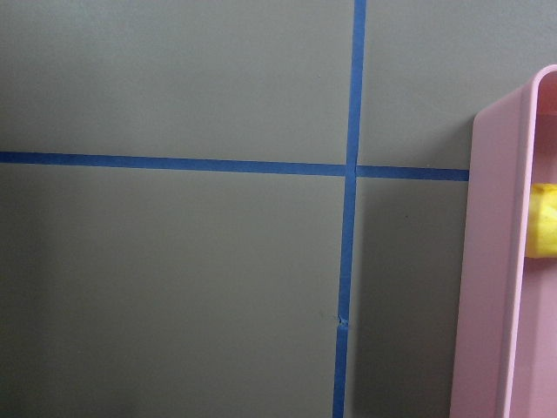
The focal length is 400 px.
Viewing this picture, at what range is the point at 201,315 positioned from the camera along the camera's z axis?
352mm

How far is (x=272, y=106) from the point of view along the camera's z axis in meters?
0.335

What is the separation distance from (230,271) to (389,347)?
0.500 ft

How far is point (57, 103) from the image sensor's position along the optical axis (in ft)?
1.114

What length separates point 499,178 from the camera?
28.0 cm

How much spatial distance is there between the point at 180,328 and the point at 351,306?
150 mm

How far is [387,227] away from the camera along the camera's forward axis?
341mm

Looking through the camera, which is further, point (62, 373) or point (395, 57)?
point (62, 373)

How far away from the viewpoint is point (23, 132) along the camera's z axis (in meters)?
0.343

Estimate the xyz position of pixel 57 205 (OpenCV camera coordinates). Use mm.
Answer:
(-190, -5, 347)

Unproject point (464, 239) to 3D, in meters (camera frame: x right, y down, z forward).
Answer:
(0.156, 0.024, 0.340)

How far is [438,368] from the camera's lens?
351 mm

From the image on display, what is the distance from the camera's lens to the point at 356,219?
1.120ft

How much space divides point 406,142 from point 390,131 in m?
0.016

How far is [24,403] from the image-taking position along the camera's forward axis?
36.4 centimetres

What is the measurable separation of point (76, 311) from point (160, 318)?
0.246 feet

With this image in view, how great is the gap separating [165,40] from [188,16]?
0.027 meters

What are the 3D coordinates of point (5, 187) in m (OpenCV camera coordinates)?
(-0.235, -0.020, 0.347)

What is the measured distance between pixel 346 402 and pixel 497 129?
255 millimetres
